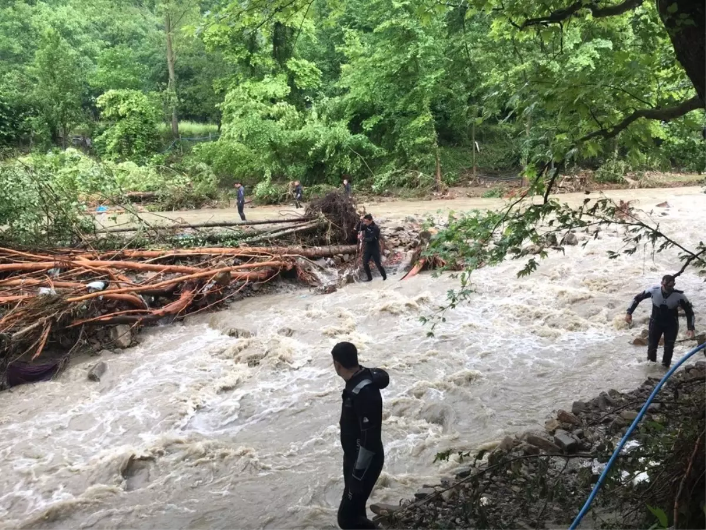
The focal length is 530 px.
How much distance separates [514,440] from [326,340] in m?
4.77

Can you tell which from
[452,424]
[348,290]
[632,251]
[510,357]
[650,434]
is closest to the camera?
[650,434]

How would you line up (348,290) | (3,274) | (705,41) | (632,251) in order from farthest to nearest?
(348,290), (3,274), (632,251), (705,41)

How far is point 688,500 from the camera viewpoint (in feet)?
7.88

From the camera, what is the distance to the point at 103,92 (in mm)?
34500

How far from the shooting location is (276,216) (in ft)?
63.8

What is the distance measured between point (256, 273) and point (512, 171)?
1956 centimetres

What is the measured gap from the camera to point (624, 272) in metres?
11.4

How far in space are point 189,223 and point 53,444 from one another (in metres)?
9.67

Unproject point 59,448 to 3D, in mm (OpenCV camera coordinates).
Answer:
(-3616, 2255, 6527)

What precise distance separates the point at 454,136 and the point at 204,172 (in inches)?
556

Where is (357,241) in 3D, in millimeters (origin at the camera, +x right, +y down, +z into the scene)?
(119, -625, 14266)

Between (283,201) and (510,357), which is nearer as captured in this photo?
(510,357)

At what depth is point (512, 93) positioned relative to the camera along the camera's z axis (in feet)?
12.5

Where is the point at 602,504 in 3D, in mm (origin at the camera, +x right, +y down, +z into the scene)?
(1592, 1528, 3389)

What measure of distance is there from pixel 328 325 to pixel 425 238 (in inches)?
168

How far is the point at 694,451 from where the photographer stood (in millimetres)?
2445

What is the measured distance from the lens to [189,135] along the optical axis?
117 ft

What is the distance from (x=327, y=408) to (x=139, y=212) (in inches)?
486

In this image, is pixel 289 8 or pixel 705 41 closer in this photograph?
pixel 705 41

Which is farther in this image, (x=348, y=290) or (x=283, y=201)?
(x=283, y=201)

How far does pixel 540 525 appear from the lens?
3.55m

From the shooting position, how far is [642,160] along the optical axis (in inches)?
159
